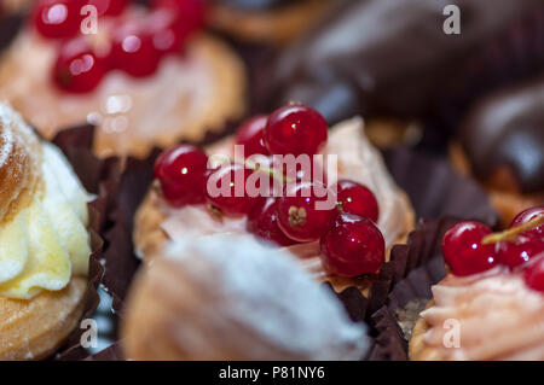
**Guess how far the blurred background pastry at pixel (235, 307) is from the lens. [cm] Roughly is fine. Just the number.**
13

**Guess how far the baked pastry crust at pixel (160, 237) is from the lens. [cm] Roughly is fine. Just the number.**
17

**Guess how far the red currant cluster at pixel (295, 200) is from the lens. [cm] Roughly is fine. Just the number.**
15

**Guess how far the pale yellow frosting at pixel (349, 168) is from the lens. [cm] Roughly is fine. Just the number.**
17

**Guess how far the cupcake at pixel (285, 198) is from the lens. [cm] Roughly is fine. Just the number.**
15

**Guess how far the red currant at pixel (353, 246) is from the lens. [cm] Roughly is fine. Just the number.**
15

